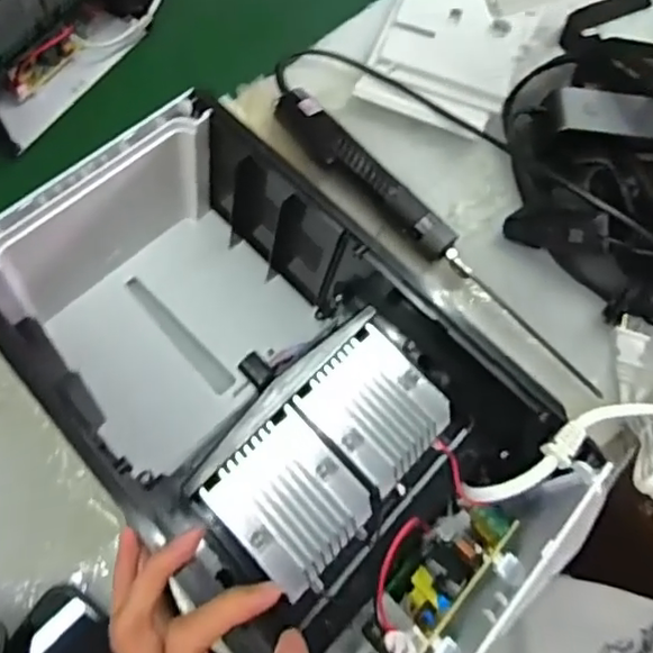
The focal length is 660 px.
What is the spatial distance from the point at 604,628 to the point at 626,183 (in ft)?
1.167

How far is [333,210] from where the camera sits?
42.5cm

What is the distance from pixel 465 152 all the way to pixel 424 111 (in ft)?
0.183

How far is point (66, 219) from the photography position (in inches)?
16.61

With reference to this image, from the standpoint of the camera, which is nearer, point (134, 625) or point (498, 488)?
point (134, 625)

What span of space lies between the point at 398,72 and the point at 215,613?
1.581 ft

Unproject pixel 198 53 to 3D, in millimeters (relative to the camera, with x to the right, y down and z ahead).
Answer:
(-139, -299, 663)

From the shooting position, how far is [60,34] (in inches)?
22.53

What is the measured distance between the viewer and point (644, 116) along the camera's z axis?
0.587 metres

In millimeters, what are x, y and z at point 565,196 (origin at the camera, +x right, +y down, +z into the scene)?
(199, -115, 563)

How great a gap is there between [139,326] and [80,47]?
0.308 meters

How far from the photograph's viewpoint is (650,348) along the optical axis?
57.1cm

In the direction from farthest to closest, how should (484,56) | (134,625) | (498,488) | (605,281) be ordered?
1. (484,56)
2. (605,281)
3. (498,488)
4. (134,625)

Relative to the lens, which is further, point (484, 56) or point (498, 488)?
point (484, 56)

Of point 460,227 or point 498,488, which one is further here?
point 460,227

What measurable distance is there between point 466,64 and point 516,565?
0.447 meters

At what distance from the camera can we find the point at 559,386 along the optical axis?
556 millimetres

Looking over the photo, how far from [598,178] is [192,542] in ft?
1.423

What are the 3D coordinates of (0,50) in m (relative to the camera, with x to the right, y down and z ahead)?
(-0.280, -0.238, 0.509)

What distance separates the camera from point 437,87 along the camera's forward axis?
2.001 ft

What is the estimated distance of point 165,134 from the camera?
429mm

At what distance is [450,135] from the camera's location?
0.612 metres

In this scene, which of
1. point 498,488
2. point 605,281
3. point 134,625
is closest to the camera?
point 134,625
